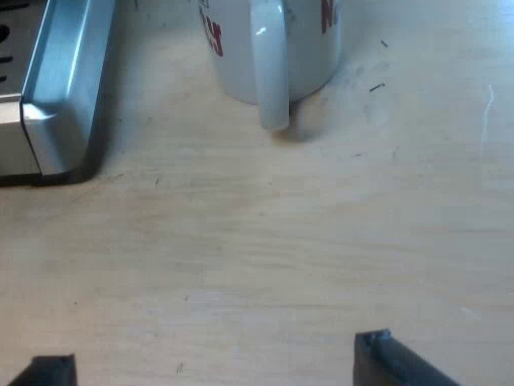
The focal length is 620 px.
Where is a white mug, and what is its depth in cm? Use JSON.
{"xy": [275, 45], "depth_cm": 30.2}
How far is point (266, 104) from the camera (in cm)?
32.5
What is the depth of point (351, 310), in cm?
29.6
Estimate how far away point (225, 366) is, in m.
0.294
